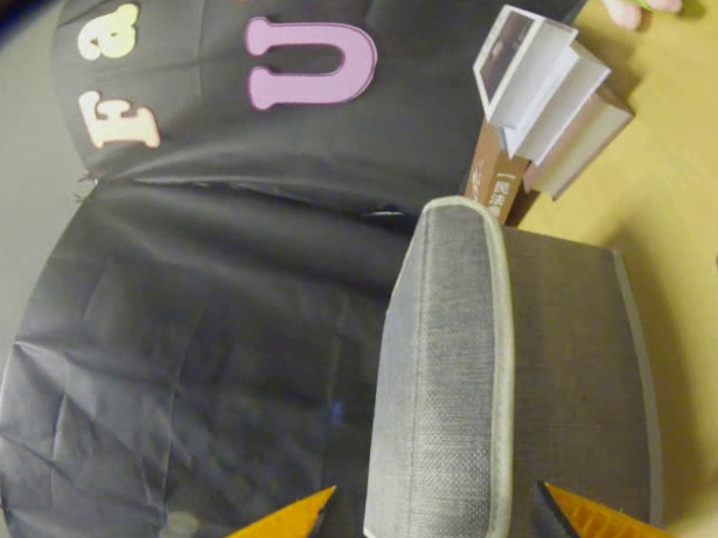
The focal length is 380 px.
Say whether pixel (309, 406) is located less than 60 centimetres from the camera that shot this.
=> nope
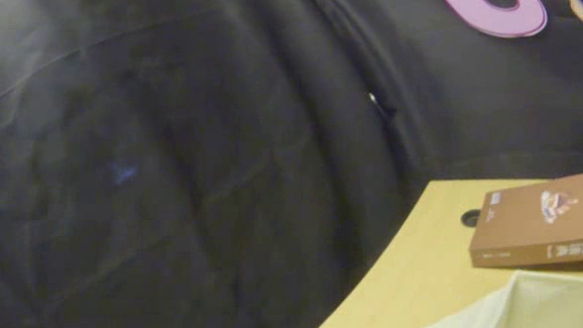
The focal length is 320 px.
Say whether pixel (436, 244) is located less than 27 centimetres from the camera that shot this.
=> nope
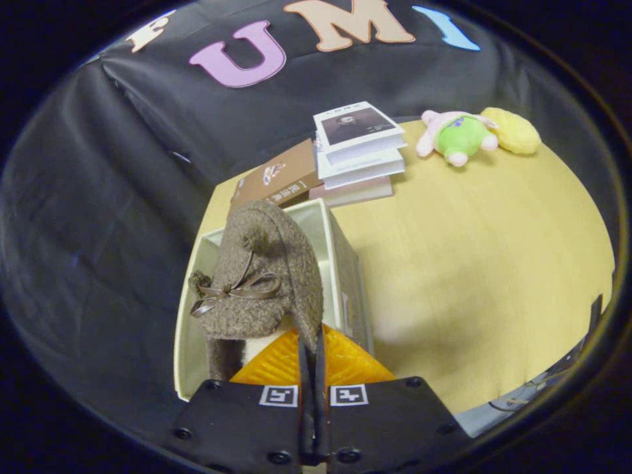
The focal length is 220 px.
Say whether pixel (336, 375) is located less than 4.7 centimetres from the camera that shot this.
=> nope
